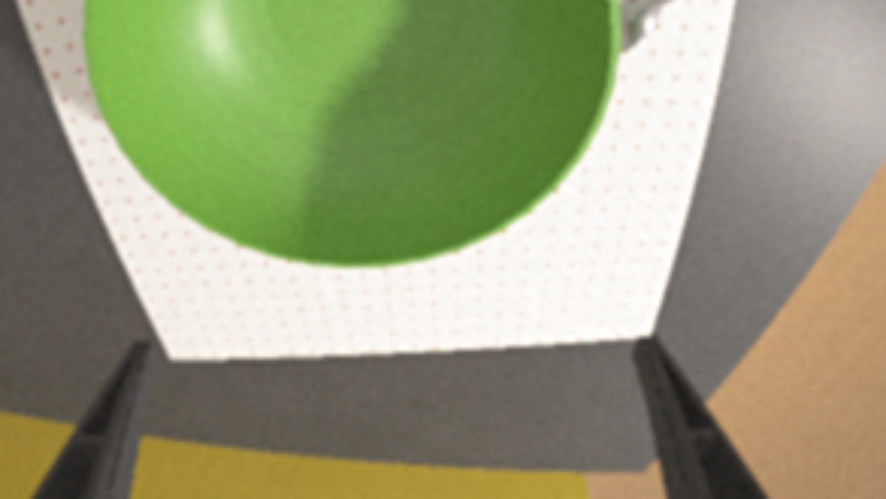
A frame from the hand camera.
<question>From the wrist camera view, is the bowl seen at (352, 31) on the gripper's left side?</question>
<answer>Yes</answer>
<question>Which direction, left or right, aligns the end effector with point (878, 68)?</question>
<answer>right</answer>
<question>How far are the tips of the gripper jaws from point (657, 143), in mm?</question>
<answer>233 mm from the fingertips.</answer>
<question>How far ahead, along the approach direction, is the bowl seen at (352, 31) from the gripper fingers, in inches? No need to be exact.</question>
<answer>I'd say 7 in.</answer>
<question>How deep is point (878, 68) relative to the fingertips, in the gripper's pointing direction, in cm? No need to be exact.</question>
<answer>18 cm in the pointing direction.</answer>
